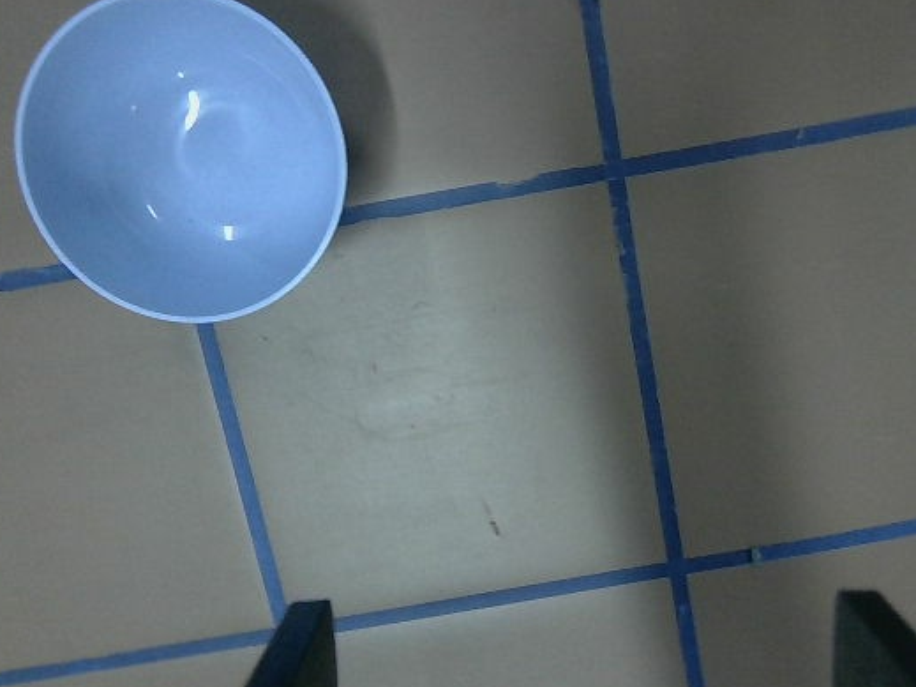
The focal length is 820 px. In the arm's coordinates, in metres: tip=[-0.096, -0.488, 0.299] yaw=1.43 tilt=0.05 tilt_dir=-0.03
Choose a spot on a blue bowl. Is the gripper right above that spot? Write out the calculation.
Blue bowl: at (182, 145)
Where the gripper would land: (537, 337)
Gap right in the picture: about -0.183 m
Gap up in the picture: about 0.107 m
Picture right, in the arm's axes = (cos(yaw), sin(yaw)) = (cos(1.43), sin(1.43)) = (0.140, 0.990)
Picture up, in the arm's axes = (-sin(yaw), cos(yaw)) = (-0.990, 0.140)
Move = gap right * picture right + gap up * picture up = -0.183 * (0.140, 0.990) + 0.107 * (-0.990, 0.140) = (-0.132, -0.166) m
Target = tip + move = (-0.096, -0.488) + (-0.132, -0.166) = (-0.228, -0.654) m
Length of the move = sqrt((-0.132)^2 + (-0.166)^2) = 0.212 m
Lined up (within 0.02 m)? 0.212 >= 0.02, so no
